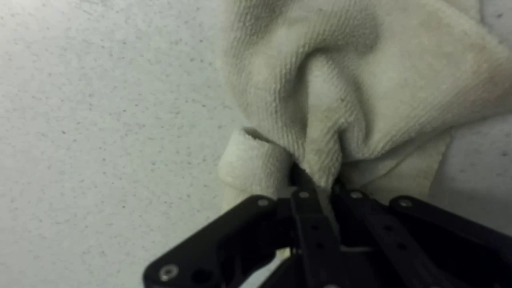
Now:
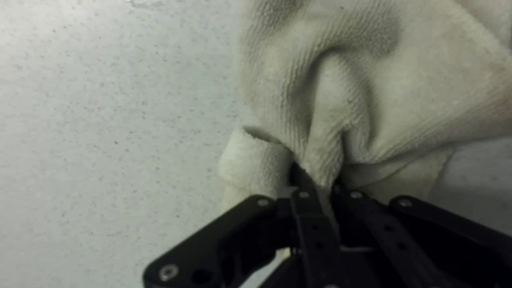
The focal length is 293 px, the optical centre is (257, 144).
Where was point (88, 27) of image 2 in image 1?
[36, 17]
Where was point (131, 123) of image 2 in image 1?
[80, 114]
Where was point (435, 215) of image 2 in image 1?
on the gripper
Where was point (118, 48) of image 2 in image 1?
[66, 40]
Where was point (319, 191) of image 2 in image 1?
on the gripper
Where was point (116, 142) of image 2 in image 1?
[65, 133]
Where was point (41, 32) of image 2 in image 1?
out of view
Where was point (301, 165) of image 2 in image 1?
moved
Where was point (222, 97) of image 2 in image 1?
[166, 94]
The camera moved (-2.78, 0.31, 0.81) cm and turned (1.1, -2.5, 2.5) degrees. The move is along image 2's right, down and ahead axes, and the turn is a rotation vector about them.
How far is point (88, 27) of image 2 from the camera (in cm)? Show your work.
In image 1: (36, 17)
Lens distortion: small
Without the rotation = (36, 17) rotated by (-1.1, 2.5, -2.5) degrees = (52, 37)
Parallax in x = 52 - 88 = -36 px
Pixels from centre = 52 - 257 = -205 px
Depth = (focal length · move right - pixels from centre · move ahead) / parallax = (293 · (-2.78) - (-205) · 0.81) / (-36) = (-814.54 - (-166.05)) / (-36) = -648.49 / (-36) = 18.0 cm
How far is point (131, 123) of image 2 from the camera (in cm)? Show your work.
In image 1: (80, 114)
Lens distortion: small
Without the rotation = (80, 114) rotated by (-1.1, 2.5, -2.5) degrees = (96, 128)
Parallax in x = 96 - 131 = -35 px
Pixels from centre = 96 - 257 = -161 px
Depth = (focal length · move right - pixels from centre · move ahead) / parallax = (293 · (-2.78) - (-161) · 0.81) / (-35) = (-814.54 - (-130.41)) / (-35) = -684.13 / (-35) = 19.5 cm
